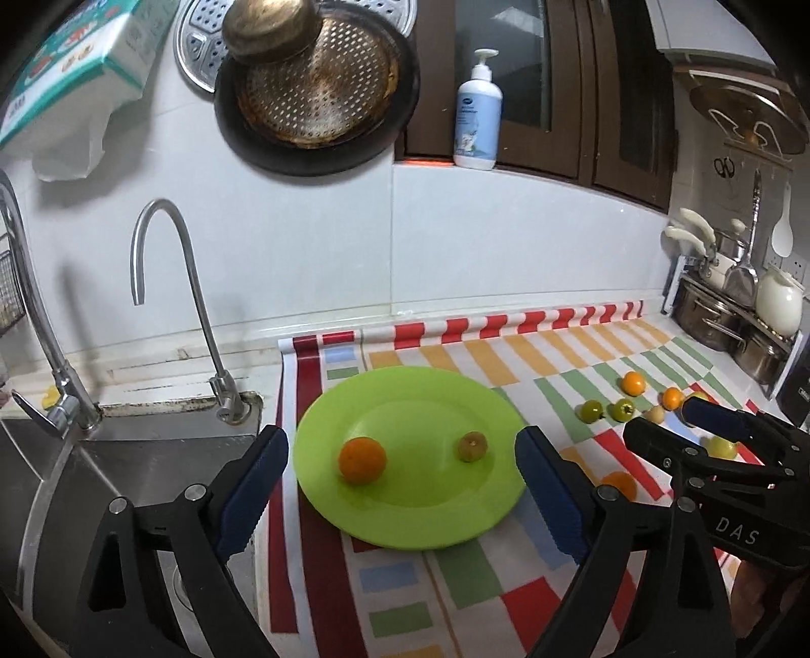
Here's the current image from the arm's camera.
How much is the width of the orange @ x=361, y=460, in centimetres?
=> Probably around 4.0 centimetres.
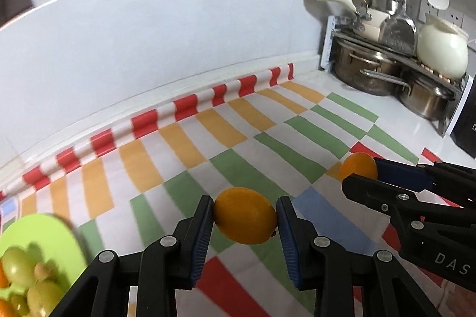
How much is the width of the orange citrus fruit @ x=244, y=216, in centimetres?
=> Probably around 3.6 centimetres.
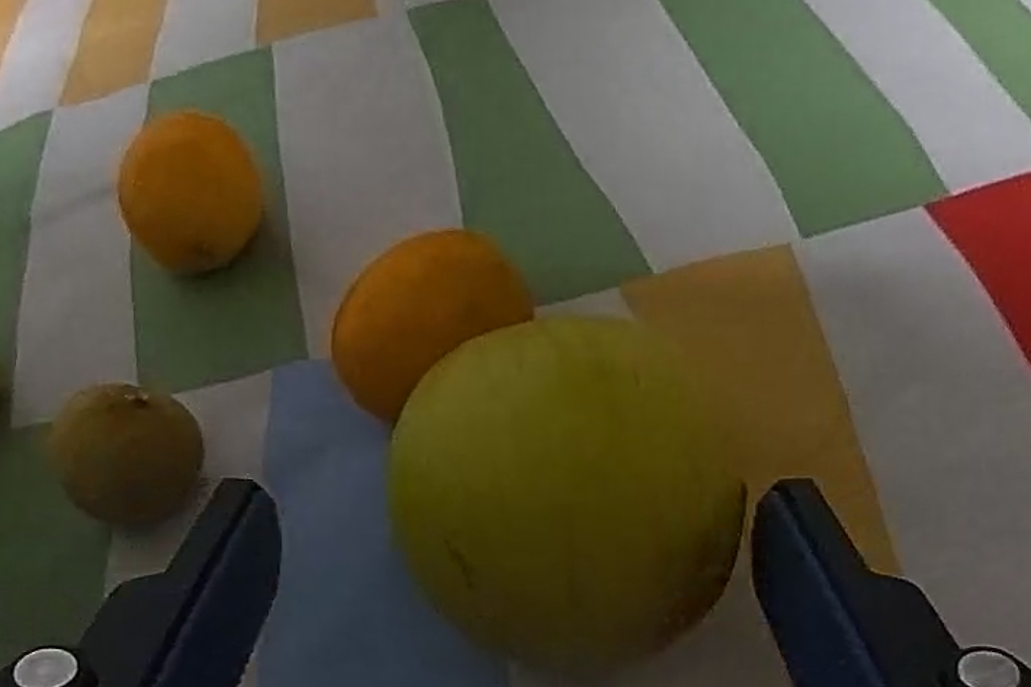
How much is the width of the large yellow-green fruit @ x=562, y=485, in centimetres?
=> Probably around 4.4 centimetres.
